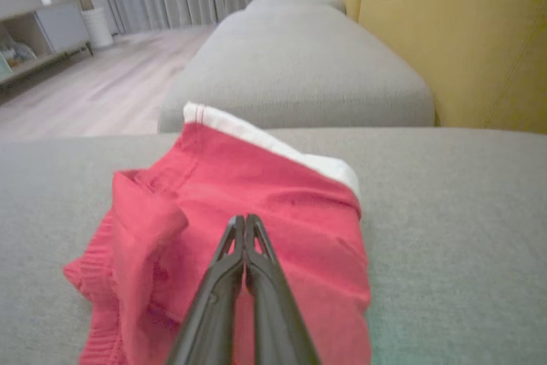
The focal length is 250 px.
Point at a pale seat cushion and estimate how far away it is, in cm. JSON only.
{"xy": [289, 67], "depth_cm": 51.1}
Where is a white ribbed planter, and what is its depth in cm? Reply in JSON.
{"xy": [93, 15], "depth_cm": 255.1}
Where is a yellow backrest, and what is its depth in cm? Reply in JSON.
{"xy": [483, 46], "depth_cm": 36.8}
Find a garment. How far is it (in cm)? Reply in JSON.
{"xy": [222, 176], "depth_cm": 17.5}
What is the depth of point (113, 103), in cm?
150.1
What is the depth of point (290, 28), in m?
0.750
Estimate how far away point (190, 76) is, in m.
0.564
